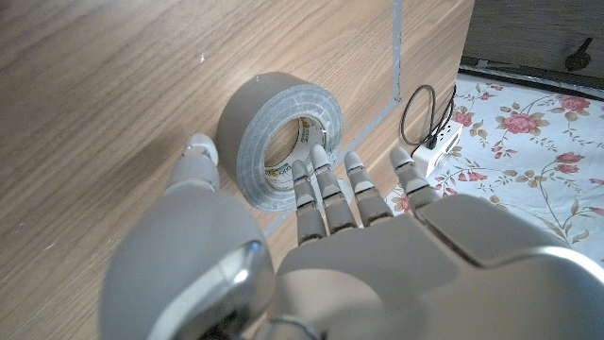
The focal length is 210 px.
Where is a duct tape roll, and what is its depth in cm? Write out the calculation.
Location: (277, 98)
Endpoints: (237, 183), (319, 86)
Apparent span = √((319 - 237)² + (183 - 86)²) = 127 px
Real span ≈ 10.7 cm
Depth = focal length × real span / apparent span = 210 × 10.7 / 127 = 17.7 cm
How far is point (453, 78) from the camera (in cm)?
49.0
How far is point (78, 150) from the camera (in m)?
0.151
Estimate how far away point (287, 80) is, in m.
0.190
